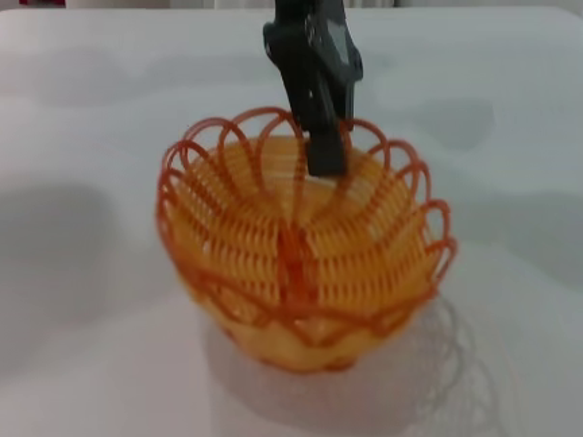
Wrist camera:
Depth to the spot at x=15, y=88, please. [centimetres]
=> 63.1cm
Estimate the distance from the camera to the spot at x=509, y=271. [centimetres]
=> 43.7cm
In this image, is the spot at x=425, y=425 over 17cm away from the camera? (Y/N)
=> Y
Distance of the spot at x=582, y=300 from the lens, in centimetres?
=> 41.7cm
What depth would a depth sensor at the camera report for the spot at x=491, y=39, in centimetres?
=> 78.3cm
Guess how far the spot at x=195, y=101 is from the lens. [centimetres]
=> 62.0cm
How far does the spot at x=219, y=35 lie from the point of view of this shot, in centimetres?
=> 76.0cm
